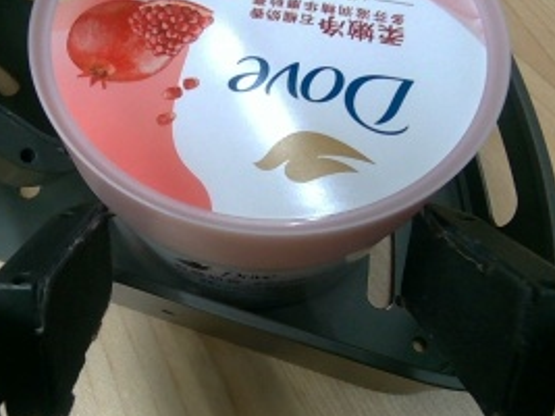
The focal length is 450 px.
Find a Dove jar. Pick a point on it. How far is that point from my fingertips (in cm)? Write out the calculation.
Where the fingertips would meet: pixel (249, 236), depth ≈ 11.2 cm
Dove jar: pixel (271, 90), depth ≈ 8.6 cm
Forward = object depth − fingertip depth = 8.6 − 11.2 = -2.6 cm
Right of the fingertips ≈ 0.2 cm
Down from the fingertips ≈ -2.9 cm
Total distance = √(forward² + right² + down²) = √((-2.6)² + 0.2² + (-2.9)²) = 3.9 cm
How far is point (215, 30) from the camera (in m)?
0.09
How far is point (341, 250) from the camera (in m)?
0.07
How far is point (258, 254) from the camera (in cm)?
8.4
